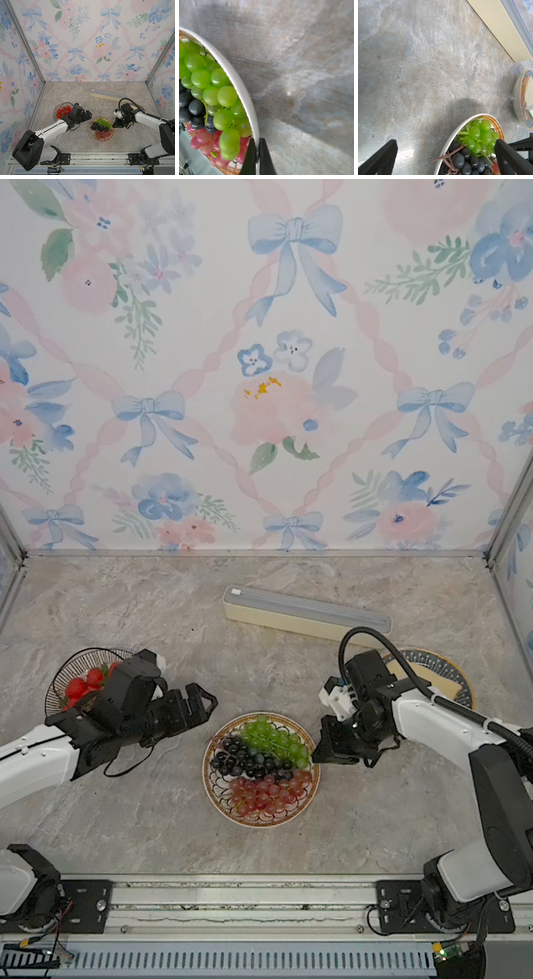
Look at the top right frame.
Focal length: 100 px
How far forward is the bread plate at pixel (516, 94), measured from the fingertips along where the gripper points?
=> 0.223 metres
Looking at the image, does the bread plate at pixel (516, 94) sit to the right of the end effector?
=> yep
